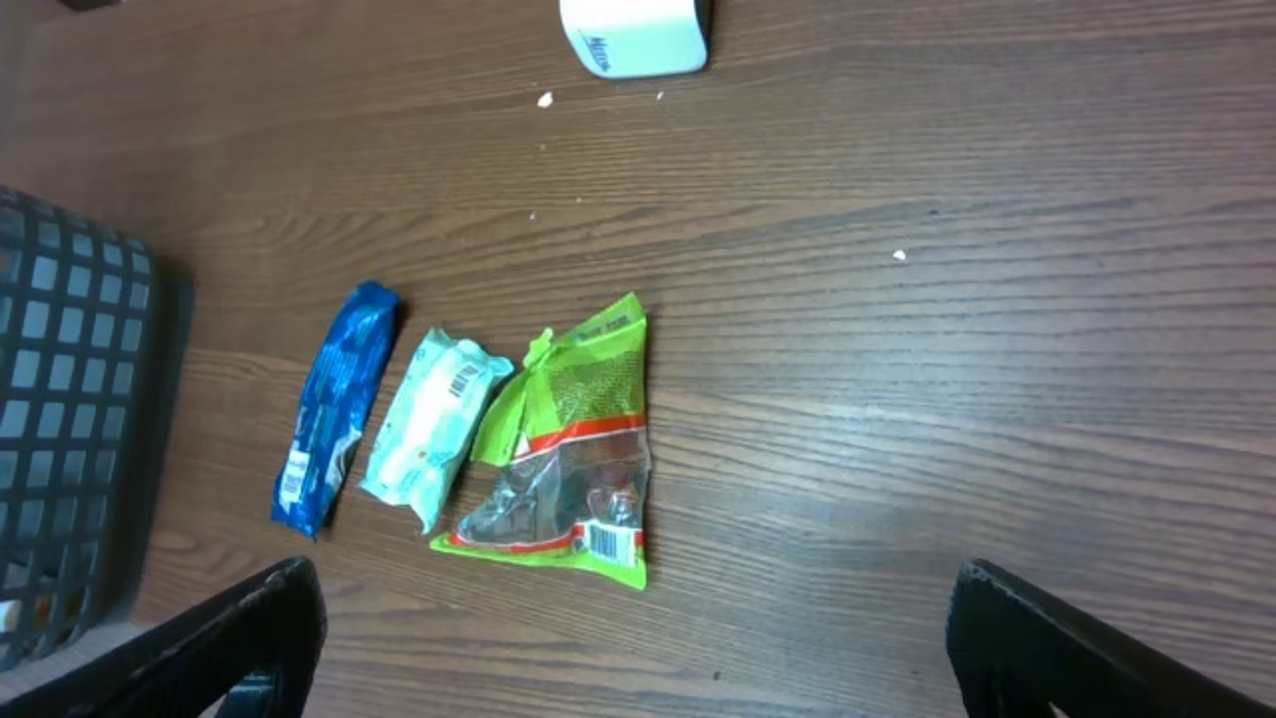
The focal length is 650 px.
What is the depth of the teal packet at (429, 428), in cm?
44.5
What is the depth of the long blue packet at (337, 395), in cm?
47.9
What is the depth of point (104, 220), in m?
0.668
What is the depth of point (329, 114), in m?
0.564
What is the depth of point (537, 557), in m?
0.388
